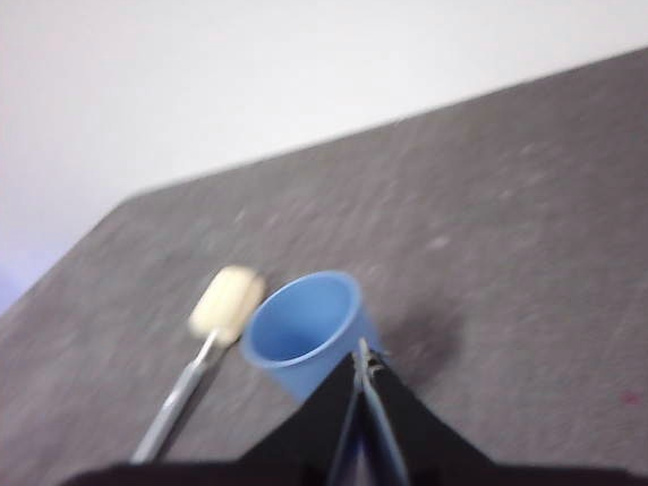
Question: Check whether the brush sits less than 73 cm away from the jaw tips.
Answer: yes

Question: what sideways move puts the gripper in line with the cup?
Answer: Best guess: 4.4 cm left.

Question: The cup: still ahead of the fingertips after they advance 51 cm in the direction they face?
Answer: no

